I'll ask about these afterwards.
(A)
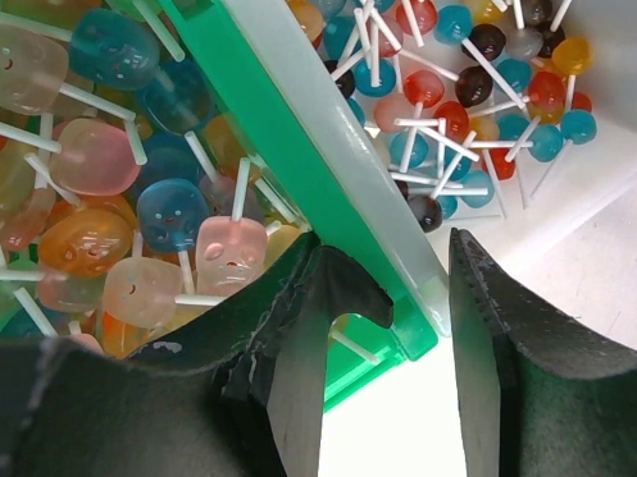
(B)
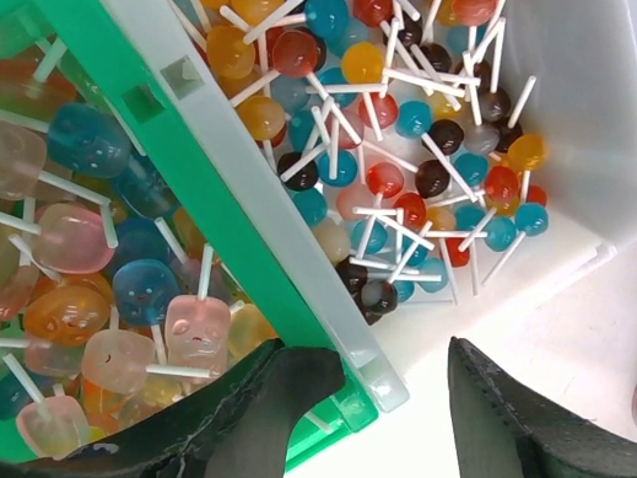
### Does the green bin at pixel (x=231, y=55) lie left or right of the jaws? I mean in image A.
left

